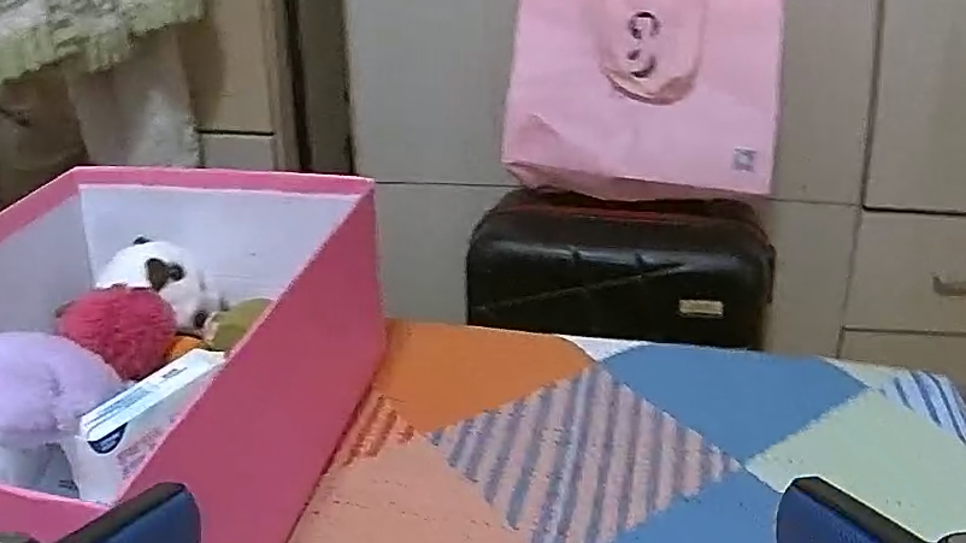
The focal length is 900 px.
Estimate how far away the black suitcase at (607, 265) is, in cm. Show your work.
Actual size: about 35.6 cm
Edges: (468, 255), (772, 277)
Apparent size = sqrt((772 - 468)^2 + (277 - 255)^2) = 305 px
Distance = focal length * actual size / apparent size = 900 * 35.6 / 305 = 105.0 cm
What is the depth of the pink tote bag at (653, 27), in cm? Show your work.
Actual size: about 31.7 cm
Edges: (518, 11), (780, 43)
Apparent size = sqrt((780 - 518)^2 + (43 - 11)^2) = 264 px
Distance = focal length * actual size / apparent size = 900 * 31.7 / 264 = 108.1 cm
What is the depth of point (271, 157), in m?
1.41
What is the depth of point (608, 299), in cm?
102.2
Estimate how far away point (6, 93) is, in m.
1.36
